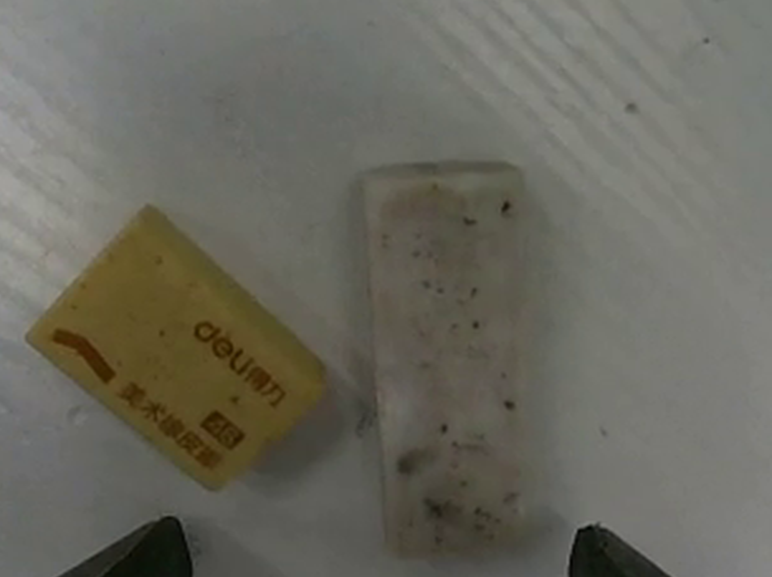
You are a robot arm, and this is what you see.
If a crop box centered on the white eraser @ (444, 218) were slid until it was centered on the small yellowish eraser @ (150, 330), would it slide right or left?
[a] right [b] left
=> [b]
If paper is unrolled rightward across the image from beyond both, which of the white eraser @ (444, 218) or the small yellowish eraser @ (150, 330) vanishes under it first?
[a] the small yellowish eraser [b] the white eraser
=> [a]
